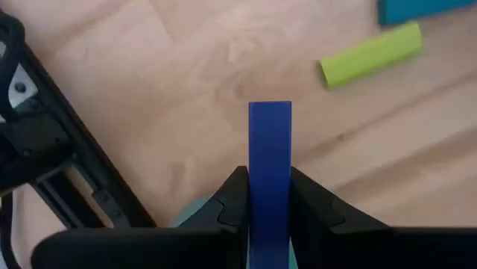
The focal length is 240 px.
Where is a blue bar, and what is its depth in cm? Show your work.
Pixel: (269, 113)
Opposite edges: (250, 185), (290, 185)
Apparent size = 290 - 250 = 40 px
Actual size ≈ 1.4 cm
Distance from the camera = focal length × actual size / apparent size = 240 × 1.4 / 40 = 8.4 cm
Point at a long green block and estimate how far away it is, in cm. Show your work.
Pixel: (398, 44)
Opposite edges: (323, 74), (421, 35)
Apparent size = √((421 - 323)² + (74 - 35)²) = 105 px
Actual size ≈ 7.7 cm
Distance from the camera = focal length × actual size / apparent size = 240 × 7.7 / 105 = 17.6 cm
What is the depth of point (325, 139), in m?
0.227
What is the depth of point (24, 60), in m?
0.205
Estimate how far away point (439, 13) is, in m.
0.180
